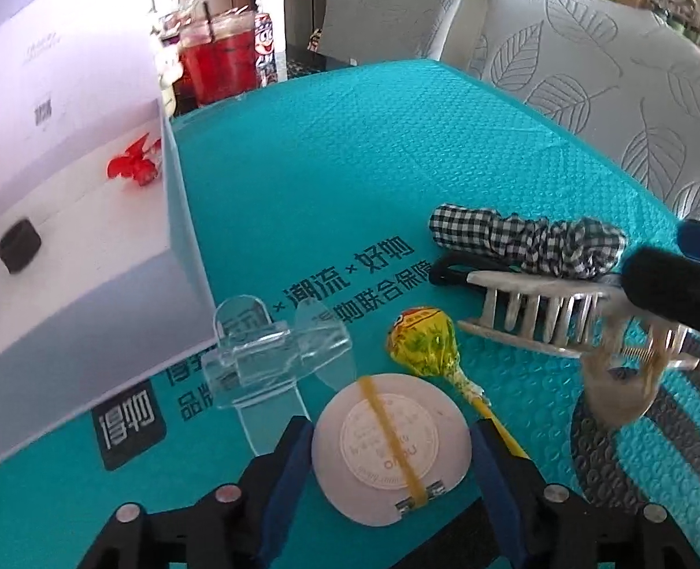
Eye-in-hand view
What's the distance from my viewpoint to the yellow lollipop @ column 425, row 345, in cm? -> about 12.2 centimeters
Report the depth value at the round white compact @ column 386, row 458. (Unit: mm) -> about 102 millimeters
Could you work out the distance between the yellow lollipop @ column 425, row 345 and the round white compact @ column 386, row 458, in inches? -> about 1.7 inches
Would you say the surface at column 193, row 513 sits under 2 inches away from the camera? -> no
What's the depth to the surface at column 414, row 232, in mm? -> about 190 millimeters
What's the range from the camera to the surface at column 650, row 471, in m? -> about 0.097 meters
